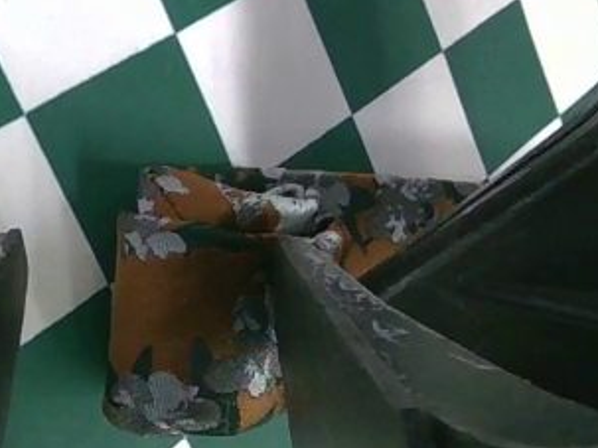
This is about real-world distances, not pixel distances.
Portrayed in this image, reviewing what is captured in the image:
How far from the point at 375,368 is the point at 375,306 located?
0.075ft

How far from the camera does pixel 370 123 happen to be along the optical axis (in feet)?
0.69

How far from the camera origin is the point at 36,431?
0.15 meters

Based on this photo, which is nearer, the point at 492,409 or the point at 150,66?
the point at 492,409

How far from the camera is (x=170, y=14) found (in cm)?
17.0

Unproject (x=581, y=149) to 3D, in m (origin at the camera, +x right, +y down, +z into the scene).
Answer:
(0.043, -0.012, 0.141)

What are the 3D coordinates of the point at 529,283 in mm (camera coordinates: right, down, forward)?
(37, 9, 151)

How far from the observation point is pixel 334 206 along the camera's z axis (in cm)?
18.9

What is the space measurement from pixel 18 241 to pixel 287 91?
77 mm

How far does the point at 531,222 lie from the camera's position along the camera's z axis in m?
0.15

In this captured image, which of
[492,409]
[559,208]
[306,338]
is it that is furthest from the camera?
[559,208]

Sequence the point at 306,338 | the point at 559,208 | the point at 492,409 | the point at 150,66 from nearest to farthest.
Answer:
1. the point at 492,409
2. the point at 306,338
3. the point at 559,208
4. the point at 150,66

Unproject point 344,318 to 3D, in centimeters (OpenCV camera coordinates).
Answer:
(0.5, 1.1, 10.6)

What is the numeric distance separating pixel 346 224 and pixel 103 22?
0.225ft

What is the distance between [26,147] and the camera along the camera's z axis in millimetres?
151

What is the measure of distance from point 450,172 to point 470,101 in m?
0.02

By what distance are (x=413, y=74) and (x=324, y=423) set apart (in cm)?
13.1

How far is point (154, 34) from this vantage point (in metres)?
0.17

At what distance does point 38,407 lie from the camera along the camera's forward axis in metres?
0.16

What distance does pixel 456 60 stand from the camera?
0.23 m

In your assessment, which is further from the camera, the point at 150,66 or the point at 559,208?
the point at 150,66

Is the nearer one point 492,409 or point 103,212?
point 492,409

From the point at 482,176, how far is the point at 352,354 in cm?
15.1
